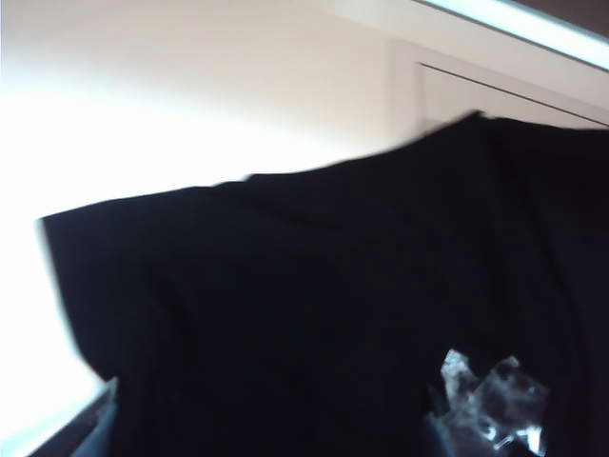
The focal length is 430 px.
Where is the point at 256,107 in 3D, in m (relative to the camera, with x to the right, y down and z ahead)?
(-0.021, -0.045, 0.158)

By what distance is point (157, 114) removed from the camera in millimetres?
144

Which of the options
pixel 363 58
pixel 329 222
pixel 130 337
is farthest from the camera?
pixel 363 58

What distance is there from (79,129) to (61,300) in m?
0.054

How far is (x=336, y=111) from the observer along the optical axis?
0.554 ft

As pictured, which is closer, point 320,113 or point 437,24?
point 320,113

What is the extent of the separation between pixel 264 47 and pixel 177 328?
4.49 inches

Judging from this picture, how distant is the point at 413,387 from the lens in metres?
0.131

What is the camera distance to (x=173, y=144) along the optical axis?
0.464ft

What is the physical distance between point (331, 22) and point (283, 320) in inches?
5.28

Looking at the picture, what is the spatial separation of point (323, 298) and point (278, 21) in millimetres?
119

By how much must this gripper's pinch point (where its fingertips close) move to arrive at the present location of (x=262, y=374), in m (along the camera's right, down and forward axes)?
(-0.005, 0.002, 0.024)

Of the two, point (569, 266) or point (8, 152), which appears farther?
point (569, 266)

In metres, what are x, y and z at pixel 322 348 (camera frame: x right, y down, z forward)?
(0.003, 0.035, 0.128)

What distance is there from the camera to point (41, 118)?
131mm

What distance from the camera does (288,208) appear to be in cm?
14.3

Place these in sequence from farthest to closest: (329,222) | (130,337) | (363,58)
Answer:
(363,58) → (329,222) → (130,337)

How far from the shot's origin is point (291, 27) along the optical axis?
0.181 m

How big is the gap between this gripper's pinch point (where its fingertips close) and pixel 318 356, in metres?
0.033

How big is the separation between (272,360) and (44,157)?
0.088m

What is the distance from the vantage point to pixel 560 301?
160mm

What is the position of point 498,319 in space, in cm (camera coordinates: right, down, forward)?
(6.4, 3.1, 15.0)

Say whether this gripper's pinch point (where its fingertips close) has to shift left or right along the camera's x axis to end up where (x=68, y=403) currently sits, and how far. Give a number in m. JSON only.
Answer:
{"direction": "left", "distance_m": 0.049}

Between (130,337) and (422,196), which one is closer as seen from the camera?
(130,337)

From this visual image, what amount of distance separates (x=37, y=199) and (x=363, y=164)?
0.344 ft

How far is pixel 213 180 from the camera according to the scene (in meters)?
0.140
